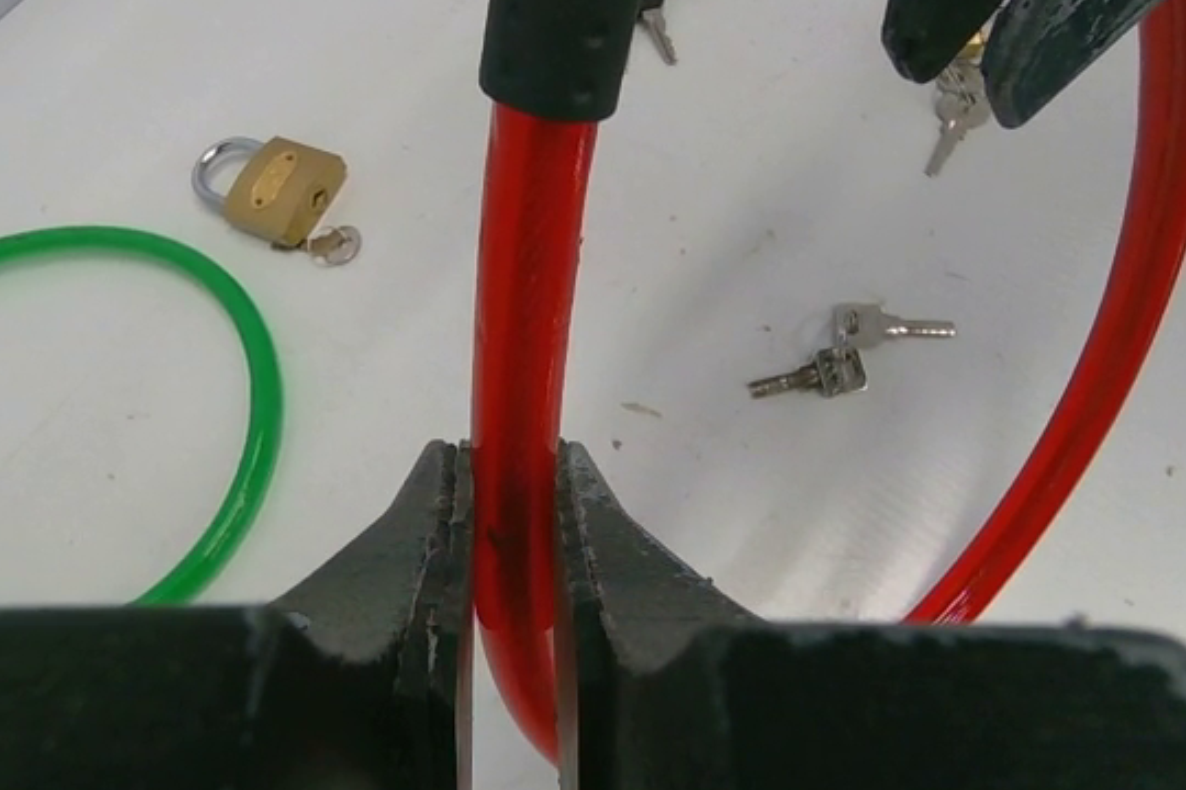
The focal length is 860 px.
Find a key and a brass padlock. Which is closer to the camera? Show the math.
Key: pixel (833, 371), depth ~ 31.1 cm
Brass padlock: pixel (286, 185), depth ~ 38.7 cm
Depths: 31.1 < 38.7
Closer: key
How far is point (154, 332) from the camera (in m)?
0.386
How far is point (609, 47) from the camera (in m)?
0.095
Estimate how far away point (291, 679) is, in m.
0.041
